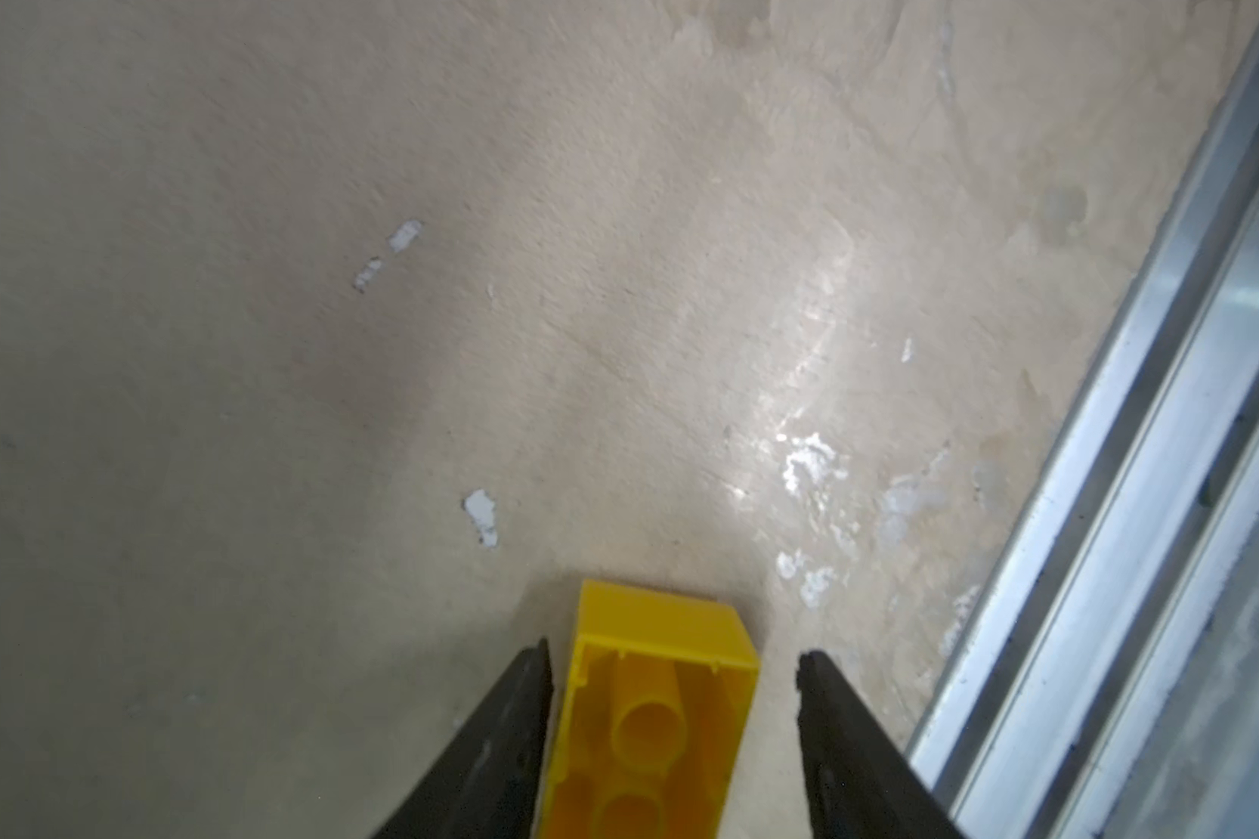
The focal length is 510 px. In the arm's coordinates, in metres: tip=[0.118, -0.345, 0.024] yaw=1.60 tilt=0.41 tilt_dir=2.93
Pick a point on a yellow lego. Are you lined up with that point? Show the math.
Yellow lego: pixel (684, 650)
Going straight down, the gripper lands at: (674, 687)
Offset right in the image: about 0.001 m
Offset up in the image: about 0.011 m
Image right, in the arm's axes = (cos(yaw), sin(yaw)) = (cos(1.60), sin(1.60)) = (-0.029, 1.000)
Image up, in the arm's axes = (-sin(yaw), cos(yaw)) = (-1.000, -0.029)
Move = offset right * image right + offset up * image up = 0.001 * (-0.029, 1.000) + 0.011 * (-1.000, -0.029) = (-0.011, 0.001) m
New position = tip + move = (0.118, -0.345) + (-0.011, 0.001) = (0.107, -0.344) m
Length of the move = sqrt((-0.011)^2 + 0.001^2) = 0.011 m
Lined up (within 0.02 m)? 0.011 < 0.02, so yes
